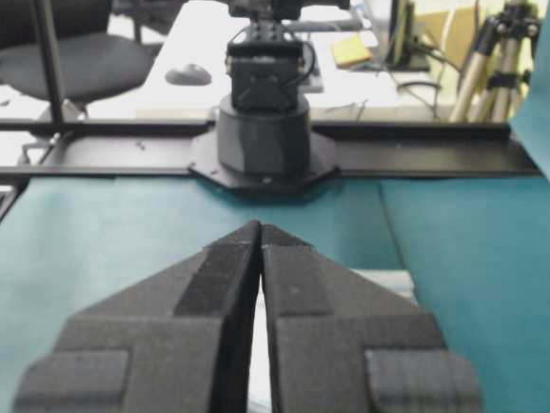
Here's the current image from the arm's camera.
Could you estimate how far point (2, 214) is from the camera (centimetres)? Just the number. 70.4
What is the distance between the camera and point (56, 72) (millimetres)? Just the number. 902
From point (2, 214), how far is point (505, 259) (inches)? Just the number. 21.9
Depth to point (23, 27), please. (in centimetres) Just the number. 204.6
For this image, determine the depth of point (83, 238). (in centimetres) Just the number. 66.6
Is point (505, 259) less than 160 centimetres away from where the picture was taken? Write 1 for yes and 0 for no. 1
